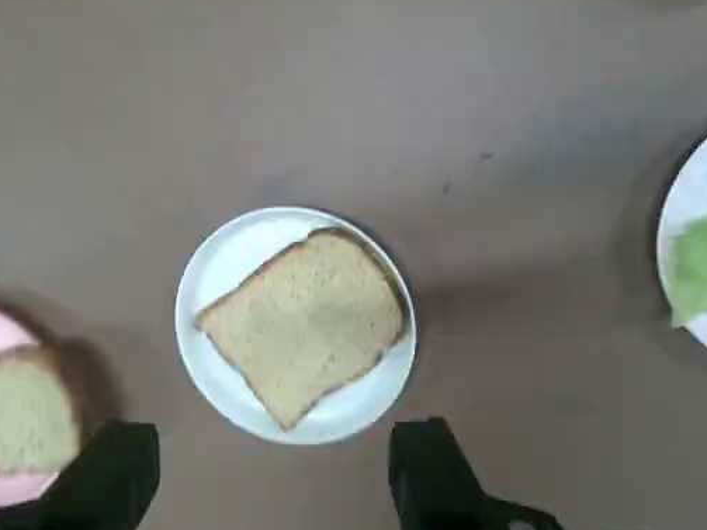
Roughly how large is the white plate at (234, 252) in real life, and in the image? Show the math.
Real size ≈ 18.3 cm
Edges: (176, 325), (415, 325)
Size in the image = 415 - 176 = 239 px
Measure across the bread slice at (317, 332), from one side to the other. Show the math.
Real size ≈ 10.6 cm
Edges: (265, 263), (353, 379)
Size in the image = √((353 - 265)² + (379 - 263)²) = 146 px
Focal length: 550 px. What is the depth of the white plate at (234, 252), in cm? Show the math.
Distance = focal length × real size / size in the image = 550 × 18.3 / 239 = 42.1 cm
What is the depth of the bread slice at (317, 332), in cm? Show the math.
Distance = focal length × real size / size in the image = 550 × 10.6 / 146 = 39.9 cm
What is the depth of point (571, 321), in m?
0.378
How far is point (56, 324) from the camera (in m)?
0.476
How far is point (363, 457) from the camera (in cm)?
43.5
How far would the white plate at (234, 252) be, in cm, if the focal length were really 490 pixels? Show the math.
Distance = focal length × real size / size in the image = 490 × 18.3 / 239 = 37.5 cm
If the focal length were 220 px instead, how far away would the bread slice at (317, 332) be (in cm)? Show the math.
Distance = focal length × real size / size in the image = 220 × 10.6 / 146 = 16.0 cm
